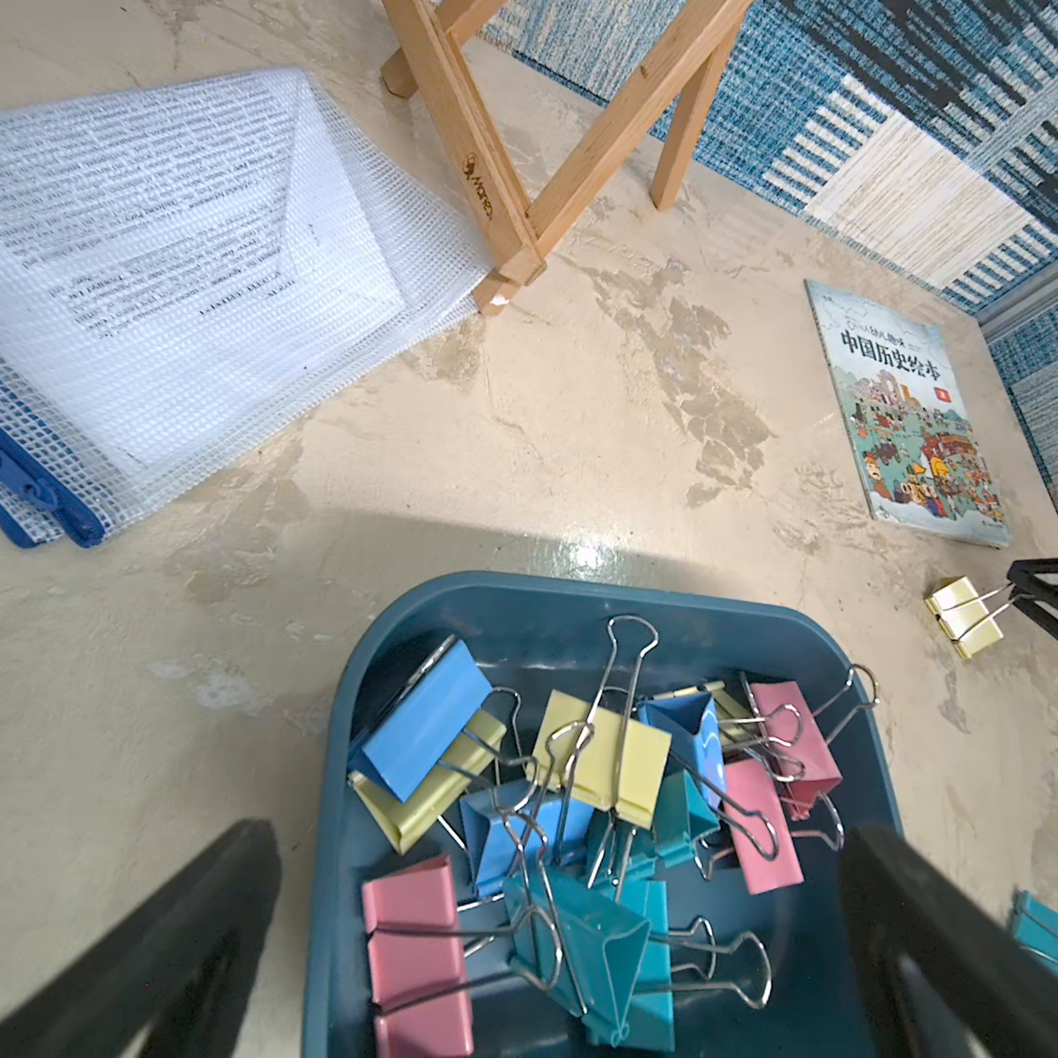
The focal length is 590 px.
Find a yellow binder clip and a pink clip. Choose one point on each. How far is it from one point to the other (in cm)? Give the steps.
Yellow binder clip: pixel (402, 821), depth ≈ 19.6 cm
Pink clip: pixel (413, 967), depth ≈ 19.2 cm
Difference across the image ≈ 4.3 cm
Depth difference = 19.6 - 19.2 = 0.4 cm
Straight-line distance = √(difference across the image² + depth difference²) = √(4.3² + 0.4²) = 4.3 cm
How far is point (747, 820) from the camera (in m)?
0.26
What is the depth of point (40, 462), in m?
0.20
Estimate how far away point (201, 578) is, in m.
0.22
